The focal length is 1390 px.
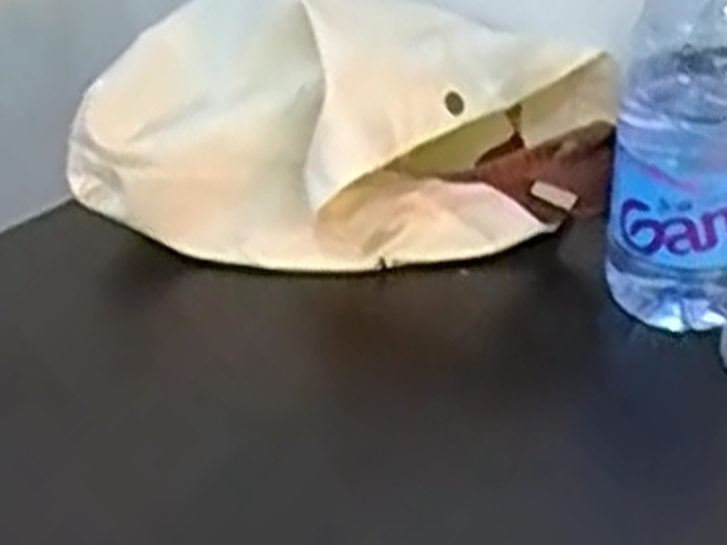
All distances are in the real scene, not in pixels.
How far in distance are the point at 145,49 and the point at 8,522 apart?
10.28 inches

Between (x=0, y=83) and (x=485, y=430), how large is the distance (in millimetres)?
645

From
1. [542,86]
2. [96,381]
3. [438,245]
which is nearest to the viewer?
[96,381]

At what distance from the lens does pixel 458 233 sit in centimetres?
67.6

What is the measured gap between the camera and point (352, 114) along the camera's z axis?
2.098 feet

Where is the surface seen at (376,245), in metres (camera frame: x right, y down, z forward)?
(0.006, -0.013, 0.664)

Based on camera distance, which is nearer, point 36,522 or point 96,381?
point 36,522

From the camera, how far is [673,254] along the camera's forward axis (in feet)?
1.979

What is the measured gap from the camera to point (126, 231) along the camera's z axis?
2.299ft

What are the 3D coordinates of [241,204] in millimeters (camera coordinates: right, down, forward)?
(-58, -33, 667)

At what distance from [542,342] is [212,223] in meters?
0.167

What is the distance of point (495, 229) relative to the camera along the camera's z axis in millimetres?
682

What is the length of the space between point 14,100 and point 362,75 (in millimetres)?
540

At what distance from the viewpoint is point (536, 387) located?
0.624m

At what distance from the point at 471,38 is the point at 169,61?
0.518ft

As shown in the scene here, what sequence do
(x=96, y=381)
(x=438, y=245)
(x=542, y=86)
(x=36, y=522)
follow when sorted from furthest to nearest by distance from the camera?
(x=542, y=86) > (x=438, y=245) > (x=96, y=381) > (x=36, y=522)

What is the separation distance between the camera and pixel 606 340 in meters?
0.636

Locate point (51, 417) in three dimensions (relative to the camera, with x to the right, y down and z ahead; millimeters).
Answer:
(-130, 60, 581)

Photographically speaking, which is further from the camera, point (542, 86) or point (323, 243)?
point (542, 86)

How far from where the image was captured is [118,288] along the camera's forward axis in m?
0.670

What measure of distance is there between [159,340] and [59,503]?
4.39 inches

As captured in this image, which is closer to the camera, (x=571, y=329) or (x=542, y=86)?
(x=571, y=329)

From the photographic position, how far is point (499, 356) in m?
0.642
